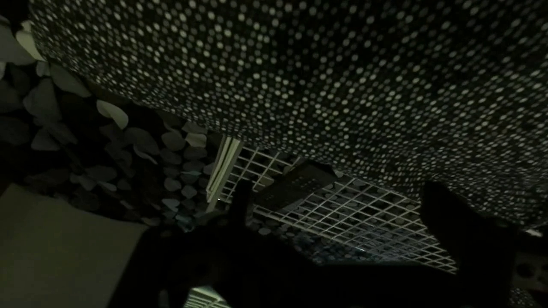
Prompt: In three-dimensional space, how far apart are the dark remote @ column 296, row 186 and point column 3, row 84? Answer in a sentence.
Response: Going straight from the dark remote @ column 296, row 186 to point column 3, row 84 covers 0.569 metres.

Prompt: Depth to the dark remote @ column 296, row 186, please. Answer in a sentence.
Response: The z-distance from the camera to the dark remote @ column 296, row 186 is 0.414 metres.

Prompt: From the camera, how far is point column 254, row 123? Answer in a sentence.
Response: Point column 254, row 123 lies at roughly 0.277 metres from the camera.

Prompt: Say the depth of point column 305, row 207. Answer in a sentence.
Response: In camera coordinates, point column 305, row 207 has a depth of 0.510 metres.

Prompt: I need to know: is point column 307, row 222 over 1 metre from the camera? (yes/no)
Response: no

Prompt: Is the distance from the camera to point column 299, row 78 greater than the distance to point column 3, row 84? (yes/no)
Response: no

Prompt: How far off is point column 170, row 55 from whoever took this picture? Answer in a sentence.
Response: The range from the camera to point column 170, row 55 is 0.225 metres.

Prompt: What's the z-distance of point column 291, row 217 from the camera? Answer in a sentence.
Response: The picture puts point column 291, row 217 at a depth of 0.560 metres.

